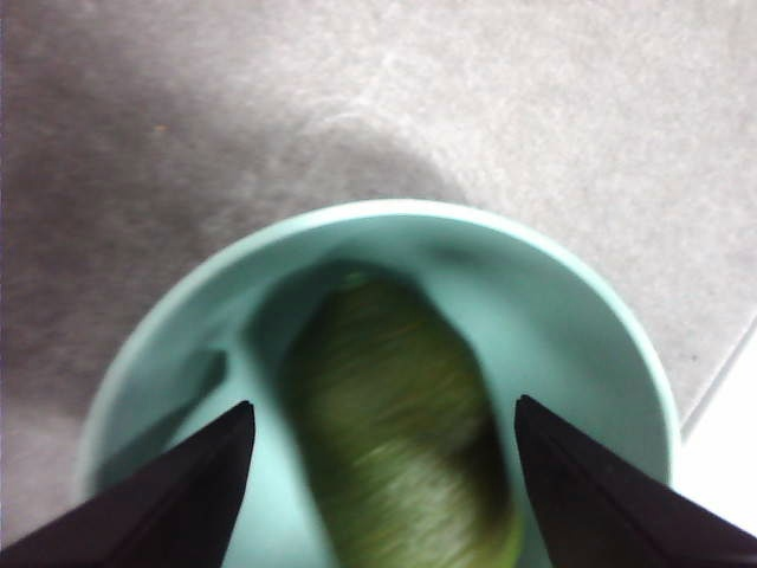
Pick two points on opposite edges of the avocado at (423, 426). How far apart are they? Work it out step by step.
True span ≈ 4.3 cm
Edge pixels: (306, 465), (491, 404)
Apparent span = √((491 − 306)² + (465 − 404)²) = 195 px
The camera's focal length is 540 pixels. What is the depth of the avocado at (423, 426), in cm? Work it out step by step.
Distance from the camera = focal length × true span ÷ apparent span = 540 × 4.3 ÷ 195 = 11.9 cm
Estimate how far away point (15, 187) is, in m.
0.144
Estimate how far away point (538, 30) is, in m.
0.160
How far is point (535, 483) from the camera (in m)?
0.109
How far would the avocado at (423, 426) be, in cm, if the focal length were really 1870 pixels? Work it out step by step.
Distance from the camera = focal length × true span ÷ apparent span = 1870 × 4.3 ÷ 195 = 41.2 cm
